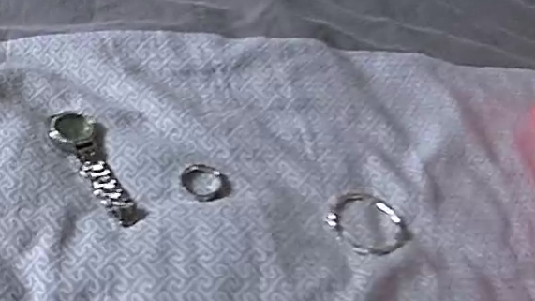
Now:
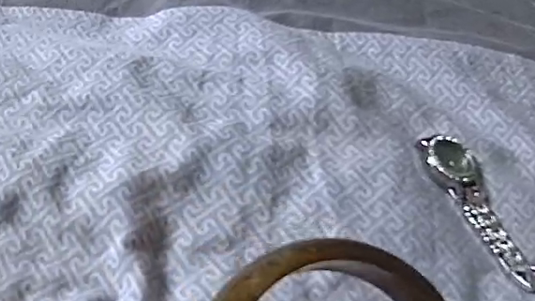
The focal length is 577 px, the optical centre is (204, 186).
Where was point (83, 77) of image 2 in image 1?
out of view
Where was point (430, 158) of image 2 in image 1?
[51, 131]
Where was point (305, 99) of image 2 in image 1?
out of view
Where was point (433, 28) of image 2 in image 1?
[99, 21]
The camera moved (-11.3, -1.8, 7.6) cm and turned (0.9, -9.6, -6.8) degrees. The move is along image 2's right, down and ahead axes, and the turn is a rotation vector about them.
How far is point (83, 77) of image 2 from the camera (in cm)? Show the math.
In image 1: out of view, so can't triangulate
Depth ~ 23.3 cm
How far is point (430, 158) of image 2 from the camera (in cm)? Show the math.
In image 1: (51, 131)
Lens distortion: too large to triangulate
Depth ~ 21.5 cm
